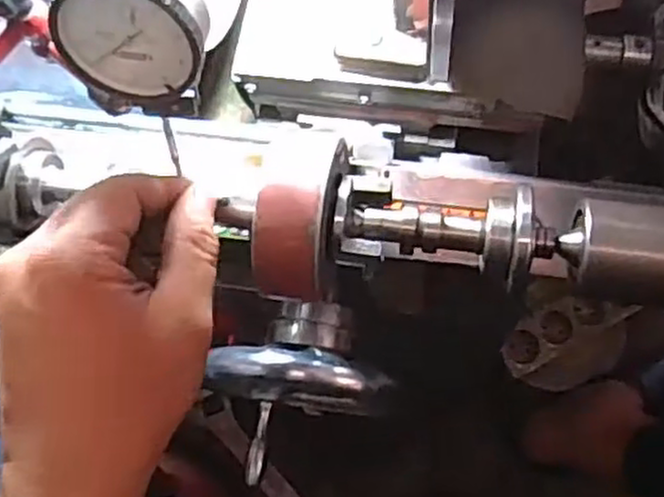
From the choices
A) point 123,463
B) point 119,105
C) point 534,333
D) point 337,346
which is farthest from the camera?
point 534,333

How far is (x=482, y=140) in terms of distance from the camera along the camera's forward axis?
1.770 ft

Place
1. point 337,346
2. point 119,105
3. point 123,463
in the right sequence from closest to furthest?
1. point 123,463
2. point 119,105
3. point 337,346

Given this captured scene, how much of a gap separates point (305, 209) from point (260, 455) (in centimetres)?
25.7

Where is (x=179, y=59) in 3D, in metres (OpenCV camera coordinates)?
(-0.058, -0.074, 0.284)

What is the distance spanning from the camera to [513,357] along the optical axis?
841mm

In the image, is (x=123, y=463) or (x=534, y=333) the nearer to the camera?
(x=123, y=463)

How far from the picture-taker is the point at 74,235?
0.279m

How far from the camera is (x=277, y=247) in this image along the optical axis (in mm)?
326

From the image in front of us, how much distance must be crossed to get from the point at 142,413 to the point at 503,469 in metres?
0.650

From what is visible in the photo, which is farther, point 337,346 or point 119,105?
point 337,346

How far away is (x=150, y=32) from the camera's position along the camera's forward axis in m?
0.276

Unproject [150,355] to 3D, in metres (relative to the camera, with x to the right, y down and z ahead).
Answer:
(-0.065, 0.038, 0.279)

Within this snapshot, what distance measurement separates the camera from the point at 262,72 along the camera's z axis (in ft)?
1.643

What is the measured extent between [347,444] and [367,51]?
1.755 feet

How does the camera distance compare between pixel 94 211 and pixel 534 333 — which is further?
pixel 534 333

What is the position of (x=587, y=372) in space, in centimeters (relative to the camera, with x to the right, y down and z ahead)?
(30.3, 14.4, 85.2)

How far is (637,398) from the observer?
79.6 centimetres

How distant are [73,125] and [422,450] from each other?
0.574 metres

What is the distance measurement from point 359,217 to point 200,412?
2.017ft

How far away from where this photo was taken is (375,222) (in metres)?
0.354

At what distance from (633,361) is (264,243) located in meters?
0.693

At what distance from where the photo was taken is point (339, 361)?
469 mm
